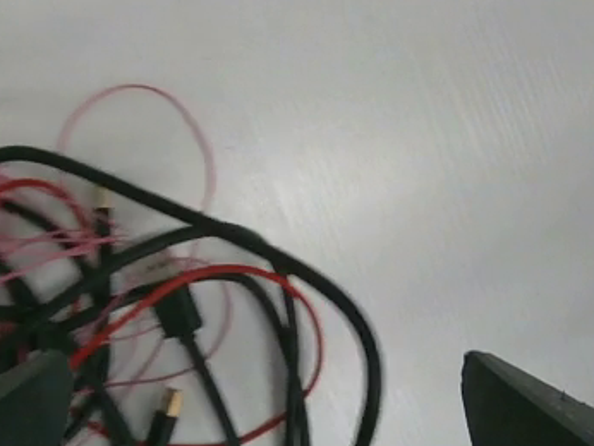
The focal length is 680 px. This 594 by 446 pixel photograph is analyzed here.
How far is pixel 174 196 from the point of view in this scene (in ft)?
1.071

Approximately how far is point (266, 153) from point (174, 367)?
11.5cm

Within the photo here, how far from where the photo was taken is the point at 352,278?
349 millimetres

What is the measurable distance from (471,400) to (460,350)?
0.227m

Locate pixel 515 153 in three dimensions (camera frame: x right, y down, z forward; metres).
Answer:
(0.119, -0.037, 0.376)

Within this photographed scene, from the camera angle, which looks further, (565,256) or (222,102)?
(565,256)

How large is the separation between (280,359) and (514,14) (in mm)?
223

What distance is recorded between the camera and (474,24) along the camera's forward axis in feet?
1.216

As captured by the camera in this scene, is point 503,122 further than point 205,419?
Yes

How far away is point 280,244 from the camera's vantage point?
339 millimetres

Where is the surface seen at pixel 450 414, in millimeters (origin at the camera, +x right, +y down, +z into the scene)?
(84, 104, 362)

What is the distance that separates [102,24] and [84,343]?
149 mm

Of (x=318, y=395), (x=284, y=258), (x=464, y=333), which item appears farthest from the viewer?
(x=464, y=333)

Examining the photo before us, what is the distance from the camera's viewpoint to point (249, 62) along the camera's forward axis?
13.31 inches

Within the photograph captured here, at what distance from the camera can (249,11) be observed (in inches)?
13.34

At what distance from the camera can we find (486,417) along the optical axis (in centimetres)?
13.2

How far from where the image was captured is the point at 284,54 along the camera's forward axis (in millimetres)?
343

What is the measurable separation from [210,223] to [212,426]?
0.103m

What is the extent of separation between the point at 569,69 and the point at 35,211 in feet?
0.959

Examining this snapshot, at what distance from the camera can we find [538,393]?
4.46 inches

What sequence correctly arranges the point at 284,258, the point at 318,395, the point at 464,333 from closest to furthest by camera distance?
the point at 284,258
the point at 318,395
the point at 464,333

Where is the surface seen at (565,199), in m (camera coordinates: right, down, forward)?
(0.149, -0.012, 0.383)

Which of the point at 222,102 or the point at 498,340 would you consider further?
the point at 498,340
